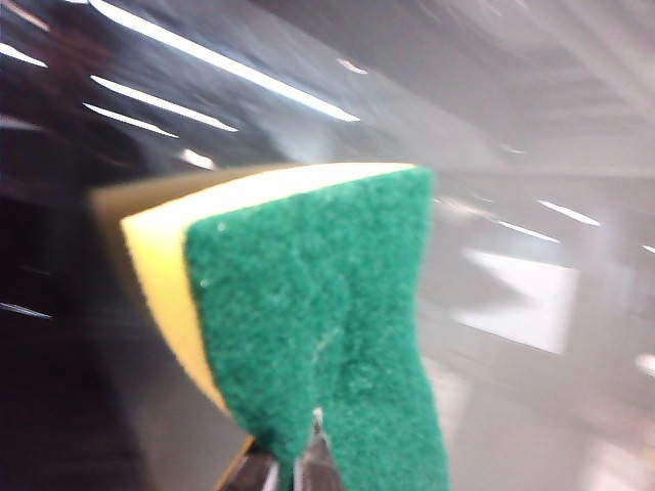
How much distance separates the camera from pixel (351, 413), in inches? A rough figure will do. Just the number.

4

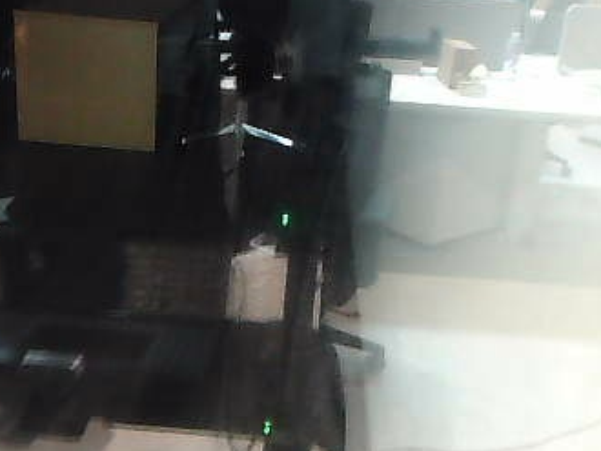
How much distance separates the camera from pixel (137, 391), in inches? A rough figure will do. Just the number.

45

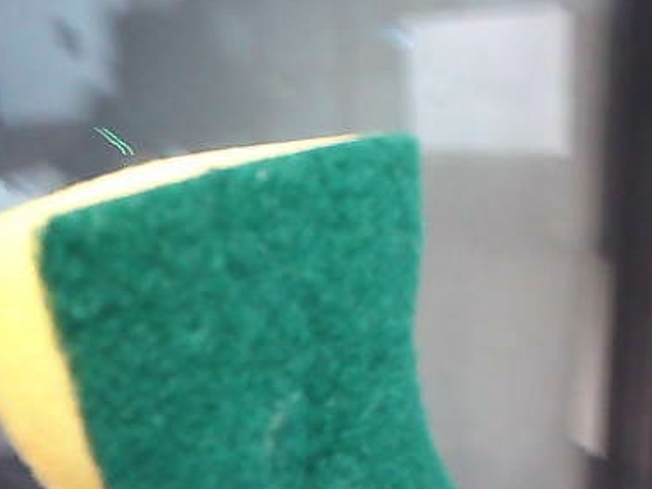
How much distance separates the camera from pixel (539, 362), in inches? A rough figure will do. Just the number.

27

